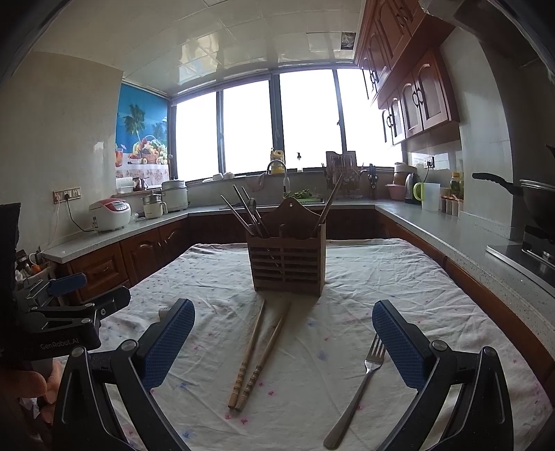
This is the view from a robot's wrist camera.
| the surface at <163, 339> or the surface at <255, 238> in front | The surface at <163, 339>. |
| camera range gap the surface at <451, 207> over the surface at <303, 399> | 66 centimetres. |
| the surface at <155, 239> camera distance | 127 centimetres. |
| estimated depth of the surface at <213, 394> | 19 centimetres. |
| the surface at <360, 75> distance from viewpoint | 171 centimetres. |
